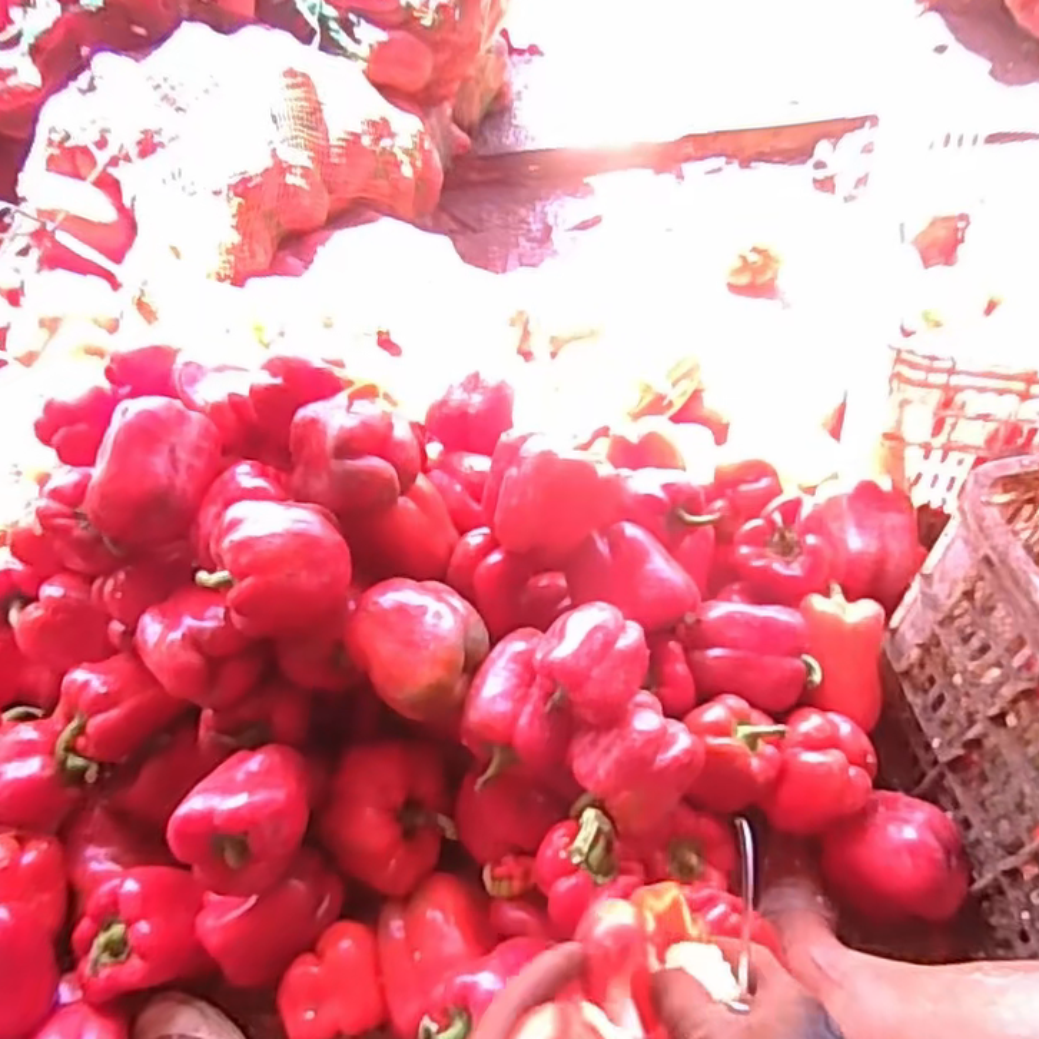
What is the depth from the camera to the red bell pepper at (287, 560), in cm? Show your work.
Opposite edges: (207, 571), (353, 570)
Real size parallel to the image plane ≈ 11.2 cm
Apparent size = √((353 − 207)² + (571 − 570)²) = 146 px
Focal length ≈ 840 px
Depth = focal length × real size ÷ apparent size = 840 × 11.2 ÷ 146 = 64.4 cm
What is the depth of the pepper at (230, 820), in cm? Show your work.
Opposite edges: (242, 750), (242, 896)
Real size parallel to the image plane ≈ 11.1 cm
Apparent size = 896 − 750 = 146 px
Depth = focal length × real size ÷ apparent size = 840 × 11.1 ÷ 146 = 63.9 cm
